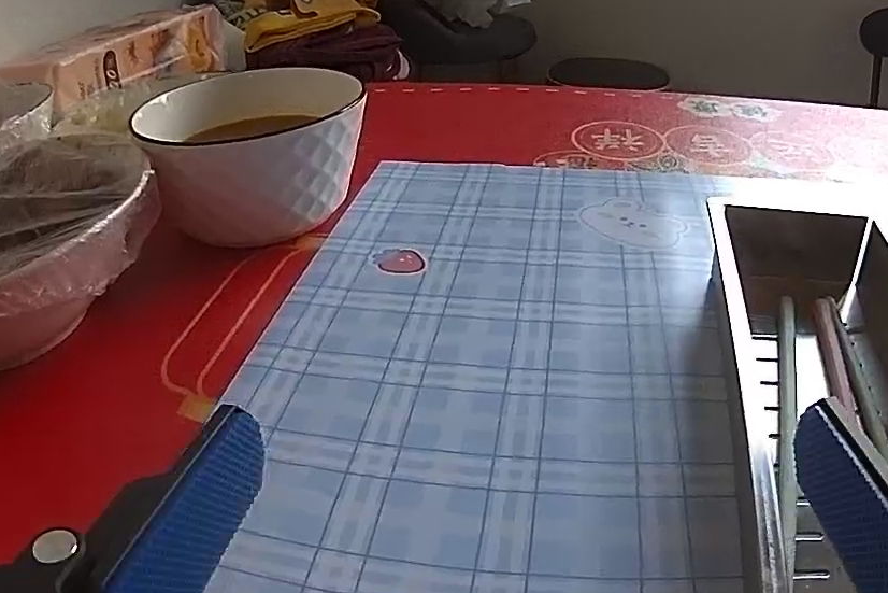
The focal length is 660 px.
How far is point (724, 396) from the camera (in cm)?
25.3
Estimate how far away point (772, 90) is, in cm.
130.7
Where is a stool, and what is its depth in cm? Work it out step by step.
Position in the image: (627, 71)
Opposite edges: (549, 70), (669, 76)
Apparent span = √((669 − 549)² + (76 − 70)²) = 120 px
Physical span ≈ 22.7 cm
Distance from the camera = focal length × physical span ÷ apparent span = 660 × 22.7 ÷ 120 = 124.8 cm
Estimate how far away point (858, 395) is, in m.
0.245
